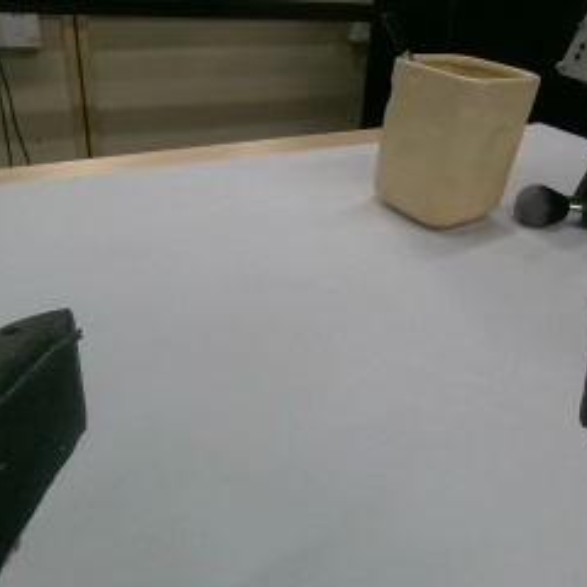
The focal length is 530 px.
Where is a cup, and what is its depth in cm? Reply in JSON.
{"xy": [461, 103], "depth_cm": 34.1}
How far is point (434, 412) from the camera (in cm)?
23.8
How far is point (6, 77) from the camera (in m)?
1.272
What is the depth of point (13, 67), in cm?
127.2
